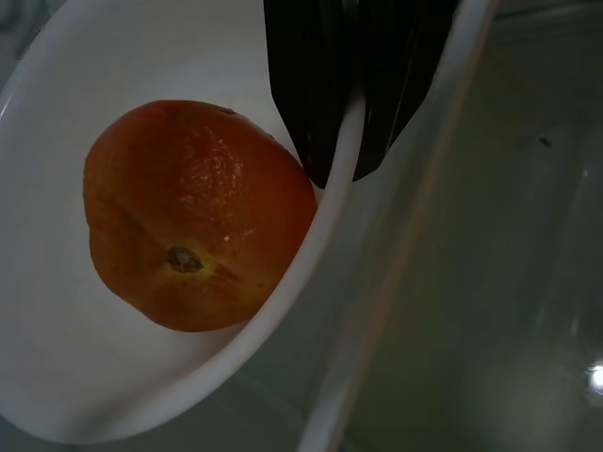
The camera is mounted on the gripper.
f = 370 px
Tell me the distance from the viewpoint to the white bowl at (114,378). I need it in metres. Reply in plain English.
Roughly 0.114 meters from the viewpoint.

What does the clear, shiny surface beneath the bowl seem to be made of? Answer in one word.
Glass

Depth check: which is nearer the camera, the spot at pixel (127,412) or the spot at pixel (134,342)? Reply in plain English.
the spot at pixel (127,412)

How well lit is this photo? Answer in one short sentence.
The photo is dim, with a small bright reflection near the right edge.

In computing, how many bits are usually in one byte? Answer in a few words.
Eight bits

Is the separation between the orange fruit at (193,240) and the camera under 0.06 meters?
No.

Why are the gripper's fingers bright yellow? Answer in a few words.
They aren't yellow; they're black.

